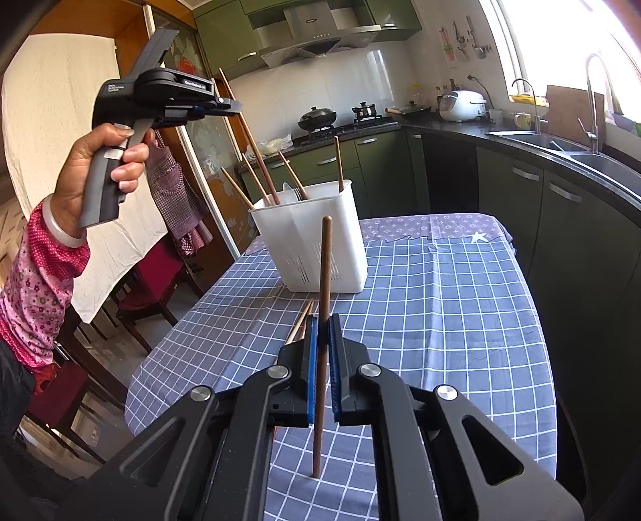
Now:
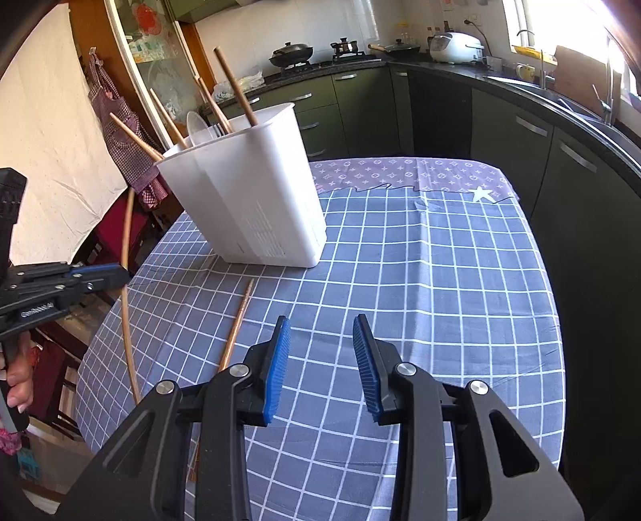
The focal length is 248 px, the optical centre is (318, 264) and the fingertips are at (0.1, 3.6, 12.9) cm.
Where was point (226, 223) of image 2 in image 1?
[300, 258]
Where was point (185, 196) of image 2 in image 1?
[272, 237]
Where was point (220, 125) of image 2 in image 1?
[299, 190]
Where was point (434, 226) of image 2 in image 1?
[443, 262]
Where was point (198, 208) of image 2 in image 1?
[281, 246]
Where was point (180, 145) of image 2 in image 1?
[264, 200]
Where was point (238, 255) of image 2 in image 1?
[302, 285]
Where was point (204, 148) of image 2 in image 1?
[296, 205]
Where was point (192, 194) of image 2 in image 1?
[279, 236]
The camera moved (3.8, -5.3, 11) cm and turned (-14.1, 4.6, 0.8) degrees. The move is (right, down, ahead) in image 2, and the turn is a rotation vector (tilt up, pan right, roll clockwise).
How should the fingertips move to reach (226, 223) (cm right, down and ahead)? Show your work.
Match in image 1: (300, 258)
Lens distortion: too large to triangulate
Depth ≈ 23.8 cm
Right of the camera ≈ -9.4 cm
Down from the camera ≈ -4.2 cm
From the fingertips = (right, down, depth) − fingertips = (-9.4, -4.2, 23.8) − (0.1, 3.6, 12.9) = (-9.5, -7.8, 10.9) cm
Would closing now pinch that exact spot? no
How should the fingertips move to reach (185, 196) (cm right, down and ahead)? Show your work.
Match in image 1: (272, 237)
Lens distortion: too large to triangulate
Depth ≈ 21.9 cm
Right of the camera ≈ -13.5 cm
Down from the camera ≈ -7.0 cm
From the fingertips = (right, down, depth) − fingertips = (-13.5, -7.0, 21.9) − (0.1, 3.6, 12.9) = (-13.6, -10.6, 9.0) cm
Would closing now pinch that exact spot? no
